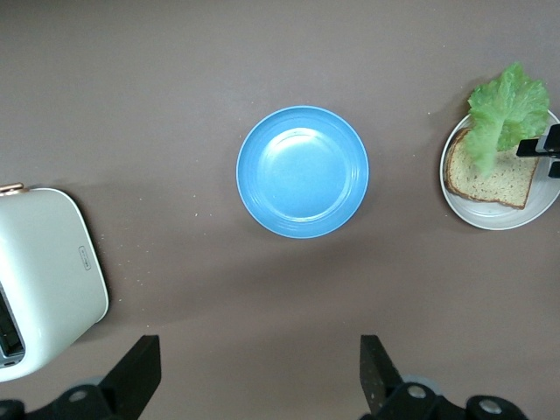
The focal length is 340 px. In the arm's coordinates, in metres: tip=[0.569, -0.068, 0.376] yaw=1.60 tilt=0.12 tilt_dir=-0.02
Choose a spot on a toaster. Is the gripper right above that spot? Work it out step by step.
Toaster: at (53, 290)
Going straight down, the gripper lands at: (277, 203)
Gap right in the image ≈ -0.288 m
Gap up in the image ≈ -0.087 m
Image right, in the arm's axes = (cos(yaw), sin(yaw)) = (cos(1.60), sin(1.60)) = (-0.029, 1.000)
Image up, in the arm's axes = (-sin(yaw), cos(yaw)) = (-1.000, -0.029)
Move = gap right * image right + gap up * image up = -0.288 * (-0.029, 1.000) + (-0.087) * (-1.000, -0.029) = (0.095, -0.285) m
Goal = tip + move = (0.569, -0.068) + (0.095, -0.285) = (0.664, -0.353) m
Length of the move = sqrt(0.095^2 + (-0.285)^2) = 0.300 m
Lined up (within 0.02 m)? 0.300 >= 0.02, so no
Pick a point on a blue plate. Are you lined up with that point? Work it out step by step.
Blue plate: at (302, 161)
Going straight down, the gripper lands at: (277, 203)
Gap right in the image ≈ 0.039 m
Gap up in the image ≈ 0.064 m
Image right, in the arm's axes = (cos(yaw), sin(yaw)) = (cos(1.60), sin(1.60)) = (-0.029, 1.000)
Image up, in the arm's axes = (-sin(yaw), cos(yaw)) = (-1.000, -0.029)
Move = gap right * image right + gap up * image up = 0.039 * (-0.029, 1.000) + 0.064 * (-1.000, -0.029) = (-0.065, 0.037) m
Goal = tip + move = (0.569, -0.068) + (-0.065, 0.037) = (0.504, -0.031) m
Length of the move = sqrt((-0.065)^2 + 0.037^2) = 0.075 m
Lined up (within 0.02 m)? 0.075 >= 0.02, so no
